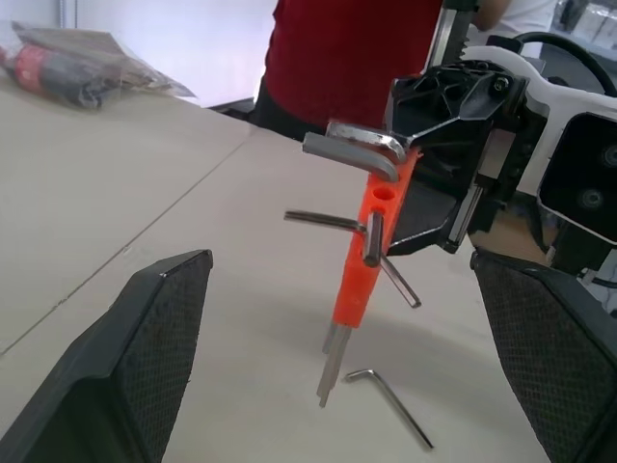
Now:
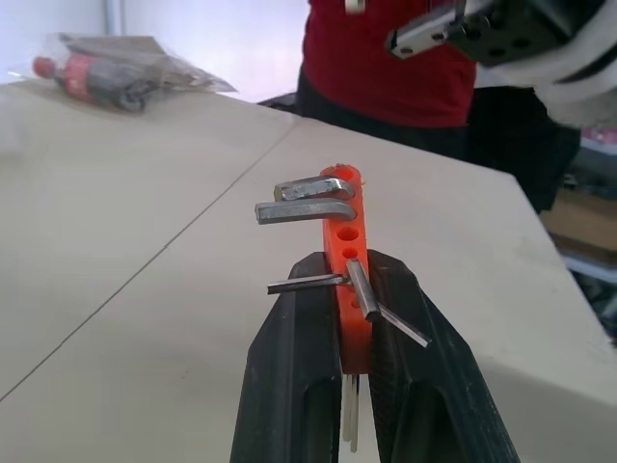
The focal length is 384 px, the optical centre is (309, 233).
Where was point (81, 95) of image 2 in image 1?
[33, 87]
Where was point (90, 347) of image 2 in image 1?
[45, 339]
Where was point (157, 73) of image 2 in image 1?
[116, 72]
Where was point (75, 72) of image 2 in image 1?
[28, 64]
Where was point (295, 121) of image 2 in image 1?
[252, 130]
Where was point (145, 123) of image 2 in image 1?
[101, 122]
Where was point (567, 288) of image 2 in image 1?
hidden
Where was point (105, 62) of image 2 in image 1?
[62, 56]
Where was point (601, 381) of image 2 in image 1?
hidden
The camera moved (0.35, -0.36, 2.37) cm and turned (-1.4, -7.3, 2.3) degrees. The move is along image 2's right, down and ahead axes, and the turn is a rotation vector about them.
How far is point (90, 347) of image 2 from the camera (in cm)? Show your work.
In image 1: (45, 339)
Lens distortion: small
With the camera's turn undone = (45, 339) rotated by (1.4, 7.3, -2.3) degrees = (117, 330)
Disparity in x = 117 - 90 = 27 px
Pixels from centre = 117 - 309 = -192 px
Depth = (focal length * move right - pixels from centre * move ahead) / disparity = (384 * 0.35 - (-192) * 2.37) / 27 = (134.4 - (-455.04)) / 27 = 589.44 / 27 = 21.8 cm
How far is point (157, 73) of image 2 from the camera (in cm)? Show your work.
In image 1: (116, 72)
Lens distortion: small
With the camera's turn undone = (116, 72) rotated by (1.4, 7.3, -2.3) degrees = (166, 77)
Disparity in x = 166 - 157 = 9 px, too small to triangulate
Depth ≈ 56.4 cm
